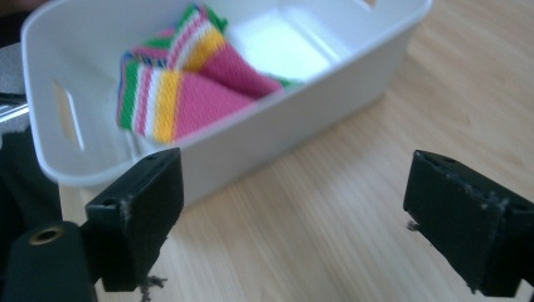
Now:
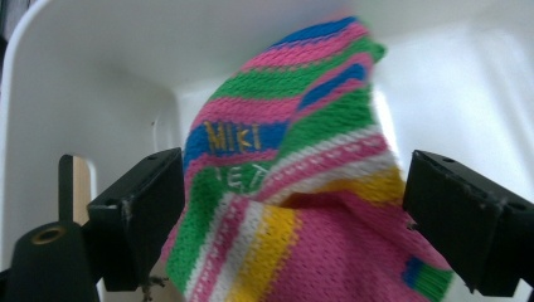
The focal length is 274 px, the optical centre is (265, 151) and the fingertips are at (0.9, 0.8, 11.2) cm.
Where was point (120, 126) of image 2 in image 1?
[86, 93]
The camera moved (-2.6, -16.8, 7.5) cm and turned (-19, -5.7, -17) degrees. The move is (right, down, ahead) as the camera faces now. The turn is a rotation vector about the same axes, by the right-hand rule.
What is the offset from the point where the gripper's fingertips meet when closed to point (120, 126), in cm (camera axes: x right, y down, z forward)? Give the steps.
Same point in image 1: (86, 93)
Lens distortion: small
Without the rotation = (86, 93) rotated by (19, 5.7, 17) degrees = (137, -60)
Disparity in y = -60 - 126 = -186 px
Pixels from centre = -60 - 151 = -211 px
Depth = (focal length × move down - pixels from centre × move ahead) / disparity = (274 × (-16.8) - (-211) × 7.5) / (-186) = (-4603.2 - (-1582.5)) / (-186) = -3020.7 / (-186) = 16.2 cm
Right of the camera = (x - centre x) × depth / focal length = (120 - 265) × 16.2 / 274 = -8.6 cm
Down from the camera = (y - centre y) × depth / focal length = (126 - 151) × 16.2 / 274 = -1.5 cm
From the fingertips = (right, down, depth) - fingertips = (-8.6, -1.5, 16.2) - (0.9, 0.8, 11.2) = (-9.5, -2.3, 5.0) cm
Between the fingers? no
